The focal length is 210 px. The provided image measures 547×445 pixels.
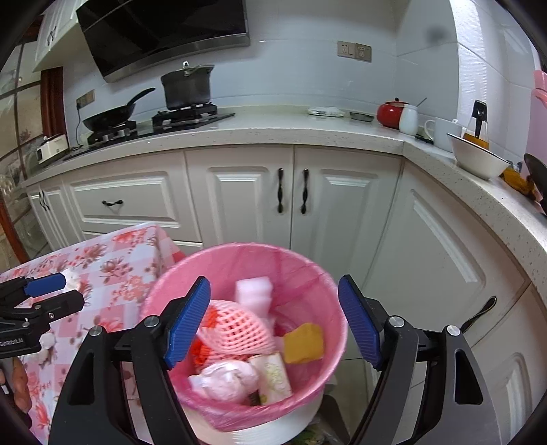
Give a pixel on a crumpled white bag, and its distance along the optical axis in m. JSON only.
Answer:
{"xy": [226, 377], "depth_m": 0.165}

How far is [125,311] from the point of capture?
0.861 feet

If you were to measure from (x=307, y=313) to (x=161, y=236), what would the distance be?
0.400m

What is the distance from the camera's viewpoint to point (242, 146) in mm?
493

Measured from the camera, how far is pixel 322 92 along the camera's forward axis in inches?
33.88

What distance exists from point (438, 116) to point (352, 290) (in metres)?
0.788

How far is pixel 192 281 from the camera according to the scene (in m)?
0.289

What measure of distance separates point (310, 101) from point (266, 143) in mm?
610

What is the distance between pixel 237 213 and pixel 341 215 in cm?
30.2

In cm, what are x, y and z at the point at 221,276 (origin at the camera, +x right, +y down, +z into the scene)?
(-8.5, 7.9, 32.2)

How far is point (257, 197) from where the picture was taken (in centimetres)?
57.5

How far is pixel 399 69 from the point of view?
2.237 feet

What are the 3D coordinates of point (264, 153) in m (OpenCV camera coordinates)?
(-0.025, -0.181, 0.501)

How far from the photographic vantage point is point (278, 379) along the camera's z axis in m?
0.240

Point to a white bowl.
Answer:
[479, 161]

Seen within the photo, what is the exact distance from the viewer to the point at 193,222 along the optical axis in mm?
643

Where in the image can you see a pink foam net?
(236, 325)

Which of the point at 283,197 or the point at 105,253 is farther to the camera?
the point at 283,197

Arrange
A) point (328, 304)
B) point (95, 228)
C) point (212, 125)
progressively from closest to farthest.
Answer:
point (328, 304), point (212, 125), point (95, 228)

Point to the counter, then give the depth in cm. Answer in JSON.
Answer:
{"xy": [308, 130], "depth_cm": 43.5}

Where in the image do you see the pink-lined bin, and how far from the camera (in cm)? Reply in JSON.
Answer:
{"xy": [308, 264], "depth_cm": 27.2}

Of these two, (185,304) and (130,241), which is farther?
(130,241)
